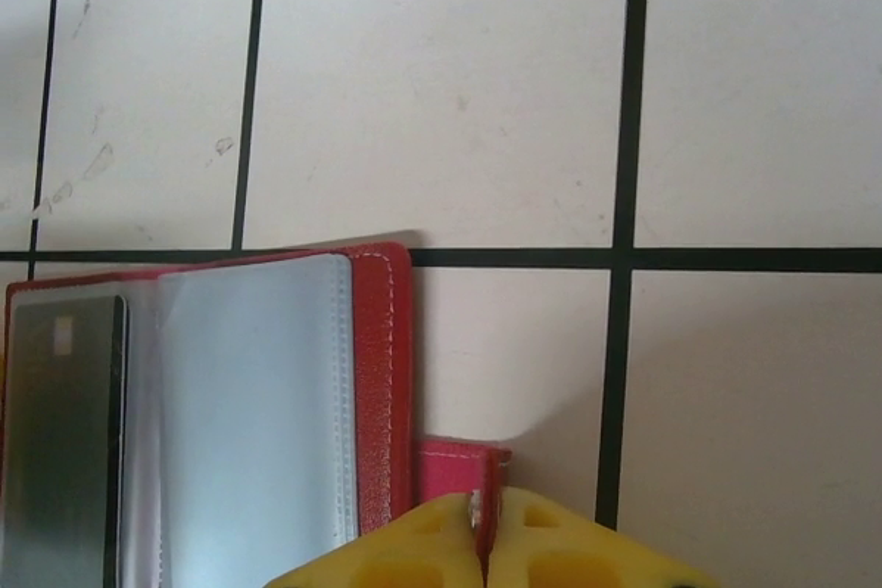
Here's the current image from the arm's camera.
If the wallet at pixel (208, 417) and the black credit card at pixel (66, 367) traded places, would the wallet at pixel (208, 417) end up to the right or left of the black credit card at pixel (66, 367)?

left

Along the camera's left-right direction, which way would the wallet at pixel (208, 417) have to move to get closer to the black credit card at pixel (66, 367): right or left?

left

